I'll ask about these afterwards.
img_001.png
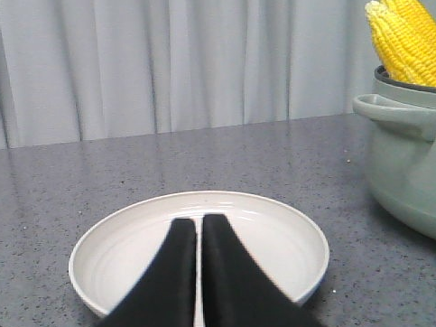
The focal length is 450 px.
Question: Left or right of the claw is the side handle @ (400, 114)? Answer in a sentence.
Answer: Aligning the TCP with the side handle @ (400, 114) requires a shift to the right.

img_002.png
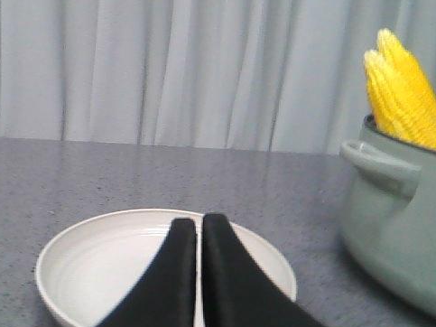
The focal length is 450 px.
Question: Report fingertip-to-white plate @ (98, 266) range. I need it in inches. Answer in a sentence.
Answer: The distance separating the white plate @ (98, 266) from the fingertips is 10.7 inches.

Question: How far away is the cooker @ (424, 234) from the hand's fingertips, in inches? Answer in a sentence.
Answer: From the fingertips, the distance to the cooker @ (424, 234) comes to 11.1 inches.

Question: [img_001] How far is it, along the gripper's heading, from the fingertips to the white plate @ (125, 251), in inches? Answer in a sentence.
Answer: The forward offset of the white plate @ (125, 251) from the gripper's fingertips along the gripper's pointing direction is 8.5 inches.

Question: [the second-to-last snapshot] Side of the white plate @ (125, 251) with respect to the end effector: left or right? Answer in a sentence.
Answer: Relative to the end effector, the white plate @ (125, 251) falls on the left.

